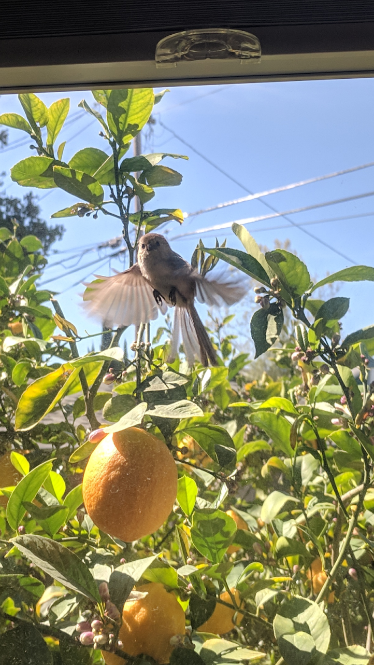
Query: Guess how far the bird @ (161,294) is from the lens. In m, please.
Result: 0.569 metres.
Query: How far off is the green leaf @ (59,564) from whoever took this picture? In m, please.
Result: 0.493 metres.
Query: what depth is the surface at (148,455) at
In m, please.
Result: 0.508 metres.
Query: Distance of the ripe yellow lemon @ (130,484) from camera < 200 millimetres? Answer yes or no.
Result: No.
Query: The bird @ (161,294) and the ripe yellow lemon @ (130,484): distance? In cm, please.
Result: 15.5 centimetres.
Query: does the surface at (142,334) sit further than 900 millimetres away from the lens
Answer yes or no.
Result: No.
